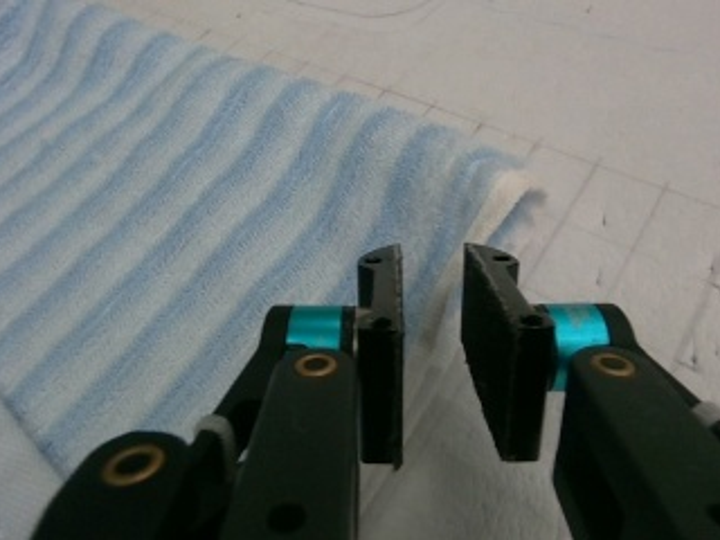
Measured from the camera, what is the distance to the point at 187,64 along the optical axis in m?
0.203

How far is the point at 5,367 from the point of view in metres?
0.142

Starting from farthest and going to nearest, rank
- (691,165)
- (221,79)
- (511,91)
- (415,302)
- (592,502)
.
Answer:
1. (221,79)
2. (511,91)
3. (691,165)
4. (415,302)
5. (592,502)

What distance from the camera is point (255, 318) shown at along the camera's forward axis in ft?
0.435

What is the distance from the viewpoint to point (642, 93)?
0.503ft

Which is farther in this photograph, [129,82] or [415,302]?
[129,82]

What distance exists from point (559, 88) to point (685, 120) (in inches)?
1.56

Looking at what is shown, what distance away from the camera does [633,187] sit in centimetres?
13.5

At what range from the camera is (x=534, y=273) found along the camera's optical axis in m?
0.127

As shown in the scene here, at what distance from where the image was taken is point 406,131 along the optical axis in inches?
5.92

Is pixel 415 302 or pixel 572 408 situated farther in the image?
pixel 415 302

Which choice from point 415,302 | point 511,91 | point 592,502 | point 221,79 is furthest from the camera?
point 221,79

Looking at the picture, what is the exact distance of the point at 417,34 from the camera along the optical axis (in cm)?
19.0

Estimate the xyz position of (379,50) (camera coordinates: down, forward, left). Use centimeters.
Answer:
(-8.5, 18.9, -0.8)

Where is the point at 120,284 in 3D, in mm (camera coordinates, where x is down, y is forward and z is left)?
(4, 149, 71)

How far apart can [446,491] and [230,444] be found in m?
0.060

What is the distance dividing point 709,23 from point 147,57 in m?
0.218

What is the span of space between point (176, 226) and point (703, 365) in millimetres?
149

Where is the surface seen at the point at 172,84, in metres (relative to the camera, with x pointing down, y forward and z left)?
(-0.074, 0.197, 0.074)

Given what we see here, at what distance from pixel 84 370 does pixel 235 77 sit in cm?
12.0

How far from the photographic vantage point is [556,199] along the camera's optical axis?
0.138m

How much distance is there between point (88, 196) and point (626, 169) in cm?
17.4

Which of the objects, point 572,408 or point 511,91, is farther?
point 511,91
